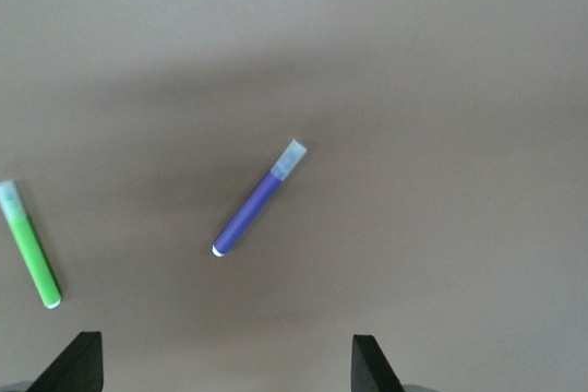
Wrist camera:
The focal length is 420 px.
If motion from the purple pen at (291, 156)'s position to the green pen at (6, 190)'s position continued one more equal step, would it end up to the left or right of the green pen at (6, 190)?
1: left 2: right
1
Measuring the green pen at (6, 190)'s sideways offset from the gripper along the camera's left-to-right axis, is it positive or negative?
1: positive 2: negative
2
